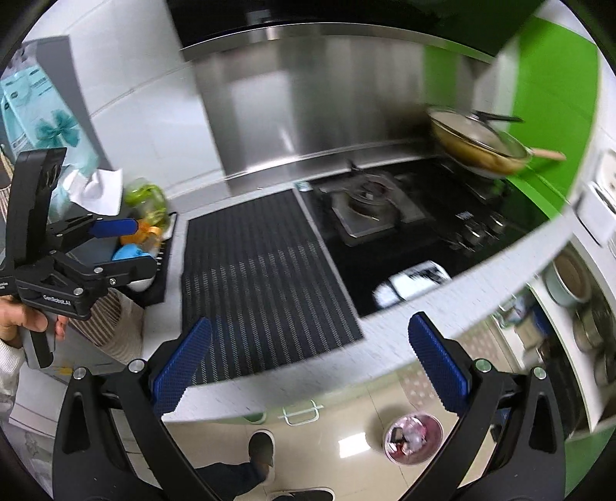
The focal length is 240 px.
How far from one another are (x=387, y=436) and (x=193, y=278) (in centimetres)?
89.5

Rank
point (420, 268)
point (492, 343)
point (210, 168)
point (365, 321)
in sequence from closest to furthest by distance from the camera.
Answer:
point (365, 321) → point (420, 268) → point (210, 168) → point (492, 343)

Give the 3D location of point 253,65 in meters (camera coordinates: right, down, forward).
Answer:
(-0.124, -0.416, 0.406)

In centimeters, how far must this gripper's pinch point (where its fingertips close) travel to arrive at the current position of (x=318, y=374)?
23.1

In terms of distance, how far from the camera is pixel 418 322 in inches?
3.83

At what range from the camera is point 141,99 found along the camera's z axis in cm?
36.4

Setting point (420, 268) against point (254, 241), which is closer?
point (420, 268)

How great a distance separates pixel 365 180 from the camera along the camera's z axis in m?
0.540

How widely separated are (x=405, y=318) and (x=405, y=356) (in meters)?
0.066

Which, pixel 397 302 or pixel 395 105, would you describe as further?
pixel 395 105

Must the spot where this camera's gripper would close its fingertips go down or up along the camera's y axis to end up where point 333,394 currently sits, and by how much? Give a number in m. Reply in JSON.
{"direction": "down", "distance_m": 0.171}

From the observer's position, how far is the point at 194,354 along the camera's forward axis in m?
0.090

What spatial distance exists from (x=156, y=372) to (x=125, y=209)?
61.9 cm

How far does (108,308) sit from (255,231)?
35.1 cm

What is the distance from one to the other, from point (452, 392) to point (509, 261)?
515 mm

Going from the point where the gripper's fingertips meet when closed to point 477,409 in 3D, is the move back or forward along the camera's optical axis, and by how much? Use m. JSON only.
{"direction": "back", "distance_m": 0.085}

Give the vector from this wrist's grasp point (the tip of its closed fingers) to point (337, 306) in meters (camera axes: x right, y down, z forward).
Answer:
(0.047, 0.057, 0.252)

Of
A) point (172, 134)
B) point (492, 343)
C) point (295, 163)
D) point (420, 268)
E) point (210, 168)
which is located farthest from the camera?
point (492, 343)

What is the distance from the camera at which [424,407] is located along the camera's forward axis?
2.648ft

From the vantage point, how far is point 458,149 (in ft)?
1.552

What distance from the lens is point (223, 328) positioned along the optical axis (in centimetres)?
37.1

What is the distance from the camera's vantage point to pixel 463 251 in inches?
16.42

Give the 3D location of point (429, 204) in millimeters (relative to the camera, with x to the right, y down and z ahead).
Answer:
(296, -111, 520)

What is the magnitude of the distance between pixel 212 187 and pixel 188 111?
0.224m

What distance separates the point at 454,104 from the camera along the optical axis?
1.917 feet

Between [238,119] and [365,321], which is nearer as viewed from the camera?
[365,321]

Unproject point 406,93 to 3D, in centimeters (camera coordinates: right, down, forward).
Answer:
(28.8, -45.6, 54.0)
